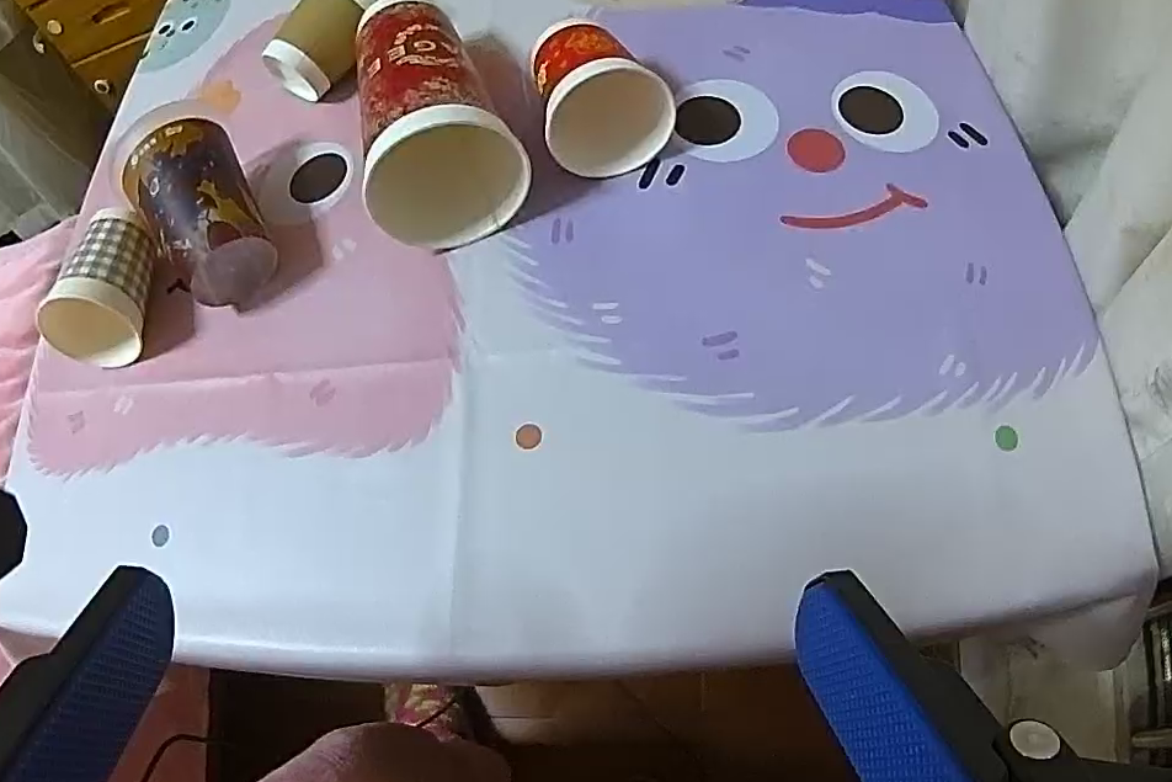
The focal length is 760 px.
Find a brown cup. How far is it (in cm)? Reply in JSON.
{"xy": [318, 31], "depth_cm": 48.0}
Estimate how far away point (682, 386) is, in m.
0.36
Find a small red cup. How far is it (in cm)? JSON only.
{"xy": [598, 92], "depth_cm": 37.6}
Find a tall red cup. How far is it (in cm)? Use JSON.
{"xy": [435, 117], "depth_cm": 35.6}
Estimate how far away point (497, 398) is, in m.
0.38
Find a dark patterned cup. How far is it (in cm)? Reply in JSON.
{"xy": [201, 203], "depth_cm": 41.2}
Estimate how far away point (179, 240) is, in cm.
41.1
